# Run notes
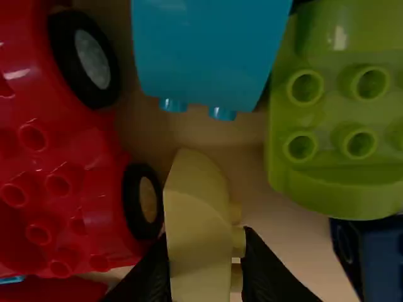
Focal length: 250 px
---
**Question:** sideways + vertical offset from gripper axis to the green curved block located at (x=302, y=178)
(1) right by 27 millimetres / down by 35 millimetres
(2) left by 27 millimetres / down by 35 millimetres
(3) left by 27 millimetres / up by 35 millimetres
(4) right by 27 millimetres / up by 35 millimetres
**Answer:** (4) right by 27 millimetres / up by 35 millimetres

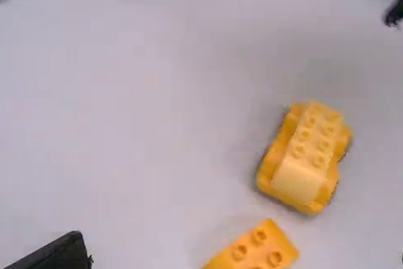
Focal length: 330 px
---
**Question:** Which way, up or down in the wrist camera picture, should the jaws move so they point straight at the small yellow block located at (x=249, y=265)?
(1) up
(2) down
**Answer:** (2) down

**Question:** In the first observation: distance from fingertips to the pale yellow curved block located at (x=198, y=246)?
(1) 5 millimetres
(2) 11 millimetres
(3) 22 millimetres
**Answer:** (3) 22 millimetres

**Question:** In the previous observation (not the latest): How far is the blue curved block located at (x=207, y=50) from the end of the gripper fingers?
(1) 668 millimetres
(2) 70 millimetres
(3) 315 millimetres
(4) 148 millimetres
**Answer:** (2) 70 millimetres

